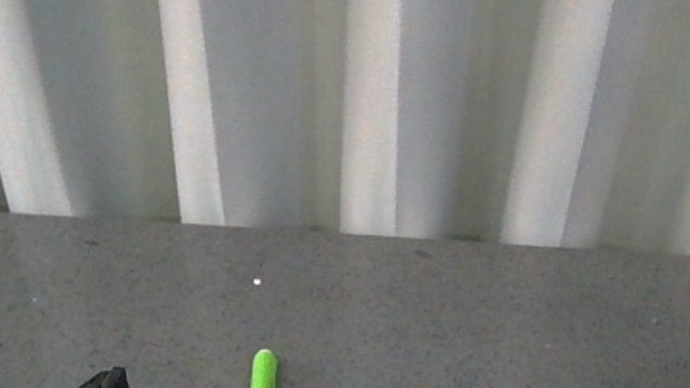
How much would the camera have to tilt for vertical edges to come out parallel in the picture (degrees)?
Around 27 degrees

